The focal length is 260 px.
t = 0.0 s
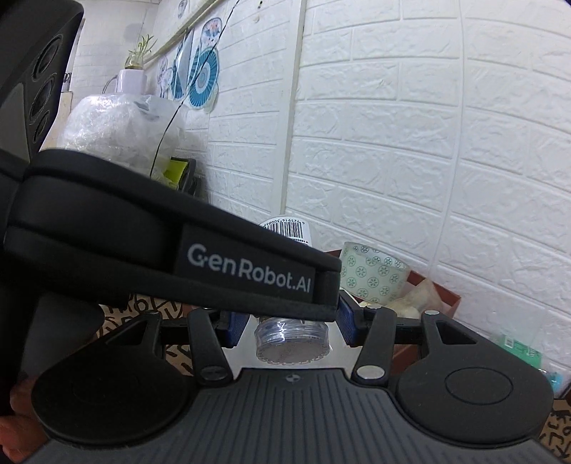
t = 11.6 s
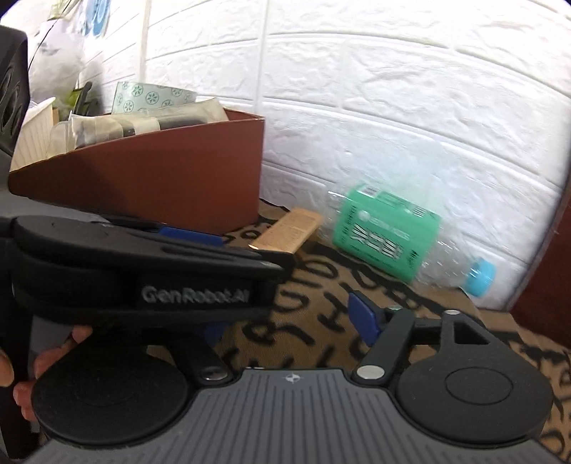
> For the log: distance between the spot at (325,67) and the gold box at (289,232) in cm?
15.8 cm
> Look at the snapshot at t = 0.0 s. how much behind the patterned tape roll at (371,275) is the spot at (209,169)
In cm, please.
50.1 cm
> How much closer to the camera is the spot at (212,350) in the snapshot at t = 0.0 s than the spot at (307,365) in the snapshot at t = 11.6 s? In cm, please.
6.5 cm
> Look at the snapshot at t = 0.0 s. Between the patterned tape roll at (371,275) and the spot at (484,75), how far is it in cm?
31.0 cm
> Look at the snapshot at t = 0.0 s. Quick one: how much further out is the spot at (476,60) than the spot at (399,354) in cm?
5.4 cm
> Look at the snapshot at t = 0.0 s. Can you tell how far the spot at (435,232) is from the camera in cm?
34.4 cm
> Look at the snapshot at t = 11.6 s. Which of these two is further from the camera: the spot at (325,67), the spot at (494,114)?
the spot at (325,67)
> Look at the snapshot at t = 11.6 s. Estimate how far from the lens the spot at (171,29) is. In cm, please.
31.4 cm
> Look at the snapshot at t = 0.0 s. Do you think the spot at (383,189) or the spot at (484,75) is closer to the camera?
the spot at (484,75)
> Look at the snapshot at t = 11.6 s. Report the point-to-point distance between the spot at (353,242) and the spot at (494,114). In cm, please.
15.8 cm
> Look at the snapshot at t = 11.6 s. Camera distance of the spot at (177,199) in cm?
19.1 cm
